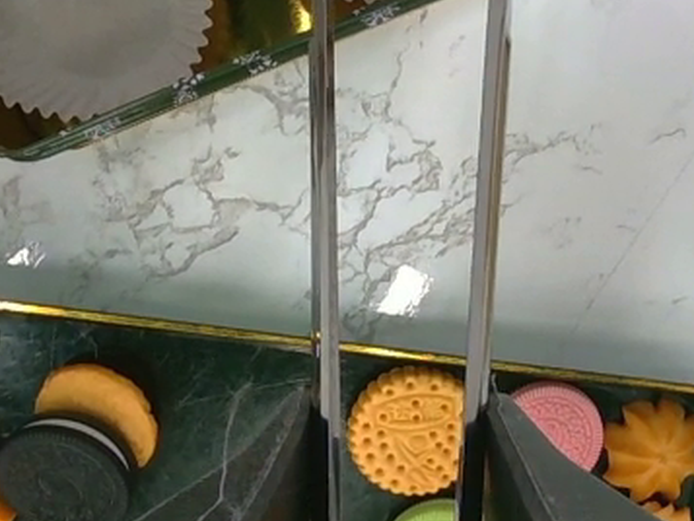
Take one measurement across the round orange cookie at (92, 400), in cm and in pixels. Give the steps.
Physical size ≈ 3.9 cm
Edges: (47, 377), (156, 434)
Size in pixels = √((156 - 47)² + (434 - 377)²) = 123 px
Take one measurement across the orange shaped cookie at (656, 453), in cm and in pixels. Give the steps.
Physical size ≈ 3.3 cm
Edges: (656, 407), (656, 492)
Size in pixels = 492 - 407 = 85 px
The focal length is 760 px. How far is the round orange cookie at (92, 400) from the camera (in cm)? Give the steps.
Distance = focal length × physical size / size in pixels = 760 × 3.9 / 123 = 24.1 cm
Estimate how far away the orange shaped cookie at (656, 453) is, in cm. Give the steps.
Distance = focal length × physical size / size in pixels = 760 × 3.3 / 85 = 29.5 cm
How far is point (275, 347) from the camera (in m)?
0.267
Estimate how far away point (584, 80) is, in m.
0.262
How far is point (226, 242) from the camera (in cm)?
25.9
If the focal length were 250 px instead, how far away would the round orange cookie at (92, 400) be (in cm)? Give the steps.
Distance = focal length × physical size / size in pixels = 250 × 3.9 / 123 = 7.9 cm
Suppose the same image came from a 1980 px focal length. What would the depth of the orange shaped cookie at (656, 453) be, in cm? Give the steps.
Distance = focal length × physical size / size in pixels = 1980 × 3.3 / 85 = 76.9 cm
